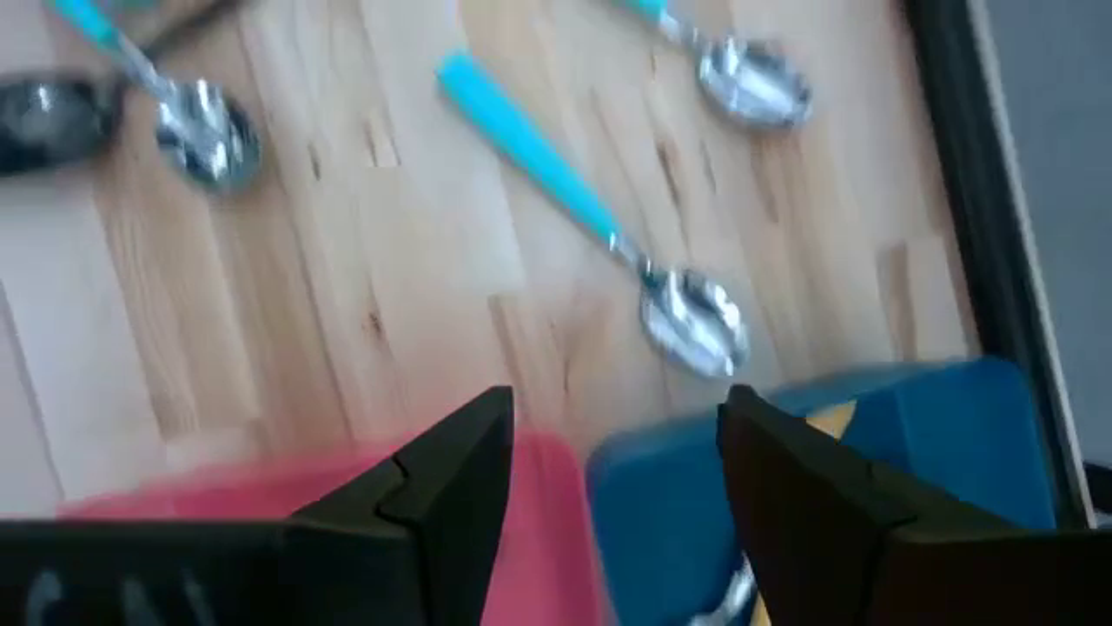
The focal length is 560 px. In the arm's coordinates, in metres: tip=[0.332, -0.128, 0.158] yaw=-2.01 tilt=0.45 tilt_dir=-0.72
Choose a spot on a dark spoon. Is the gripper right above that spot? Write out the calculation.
Dark spoon: pixel (59, 106)
Spot straight below the gripper: (541, 378)
Offset right in the image ≈ -0.197 m
Offset up in the image ≈ 0.110 m
Image right, in the arm's axes = (cos(yaw), sin(yaw)) = (cos(-2.01), sin(-2.01)) = (-0.425, -0.905)
Image up, in the arm's axes = (-sin(yaw), cos(yaw)) = (0.905, -0.425)
Move = offset right × image right + offset up × image up = -0.197 × (-0.425, -0.905) + 0.110 × (0.905, -0.425) = (0.183, 0.132) m
Goal = tip + move = (0.332, -0.128) + (0.183, 0.132) = (0.515, 0.004) m
Length of the move = √(0.183² + 0.132²) = 0.226 m
Lined up (within 0.02 m)? 0.226 ≥ 0.02, so no
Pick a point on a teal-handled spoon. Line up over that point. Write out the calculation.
Teal-handled spoon: pixel (692, 322)
Spot straight below the gripper: (541, 378)
Offset right in the image ≈ 0.066 m
Offset up in the image ≈ 0.026 m
Image right, in the arm's axes = (cos(yaw), sin(yaw)) = (cos(-2.01), sin(-2.01)) = (-0.425, -0.905)
Image up, in the arm's axes = (-sin(yaw), cos(yaw)) = (0.905, -0.425)
Move = offset right × image right + offset up × image up = 0.066 × (-0.425, -0.905) + 0.026 × (0.905, -0.425) = (-0.005, -0.071) m
Goal = tip + move = (0.332, -0.128) + (-0.005, -0.071) = (0.327, -0.199) m
Length of the move = √((-0.005)² + (-0.071)²) = 0.071 m
Already lined up (within 0.02 m)? 0.071 ≥ 0.02, so no
